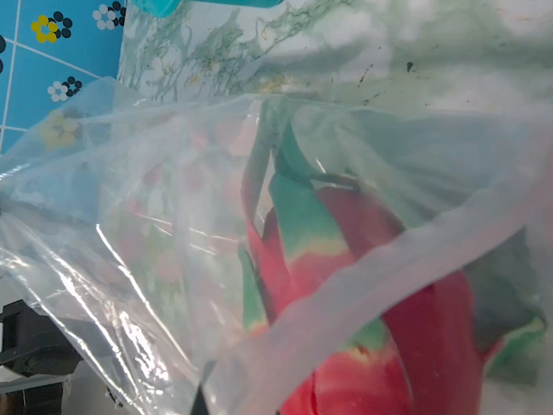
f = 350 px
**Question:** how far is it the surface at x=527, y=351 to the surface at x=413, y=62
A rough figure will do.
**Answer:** approx. 14 centimetres

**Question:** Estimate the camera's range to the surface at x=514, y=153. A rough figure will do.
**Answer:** approx. 18 centimetres

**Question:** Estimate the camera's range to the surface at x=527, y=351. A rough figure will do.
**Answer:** approx. 17 centimetres

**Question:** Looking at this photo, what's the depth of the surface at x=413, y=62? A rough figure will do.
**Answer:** approx. 21 centimetres

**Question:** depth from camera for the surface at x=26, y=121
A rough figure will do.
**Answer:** approx. 58 centimetres

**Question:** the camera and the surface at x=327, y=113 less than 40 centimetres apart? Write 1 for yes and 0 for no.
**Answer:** 1

